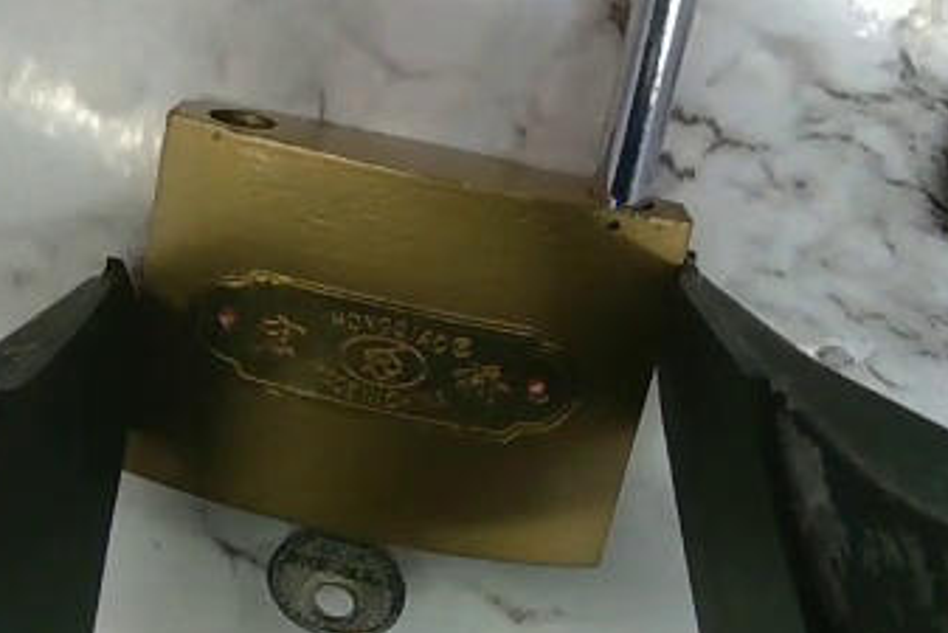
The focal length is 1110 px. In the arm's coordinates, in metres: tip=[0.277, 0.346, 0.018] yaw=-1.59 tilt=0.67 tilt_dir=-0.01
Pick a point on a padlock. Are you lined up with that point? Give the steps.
Padlock: pixel (409, 330)
Spot straight below the gripper: (398, 306)
Error right in the image ≈ 0.002 m
Error up in the image ≈ 0.001 m
Image right, in the arm's axes = (cos(yaw), sin(yaw)) = (cos(-1.59), sin(-1.59)) = (-0.019, -1.000)
Image up, in the arm's axes = (-sin(yaw), cos(yaw)) = (1.000, -0.019)
Move = error right * image right + error up * image up = 0.002 * (-0.019, -1.000) + 0.001 * (1.000, -0.019) = (0.001, -0.002) m
New position = tip + move = (0.277, 0.346) + (0.001, -0.002) = (0.278, 0.344) m
Distance to move = sqrt(0.001^2 + (-0.002)^2) = 0.002 m
Lined up (within 0.02 m)? 0.002 < 0.02, so yes
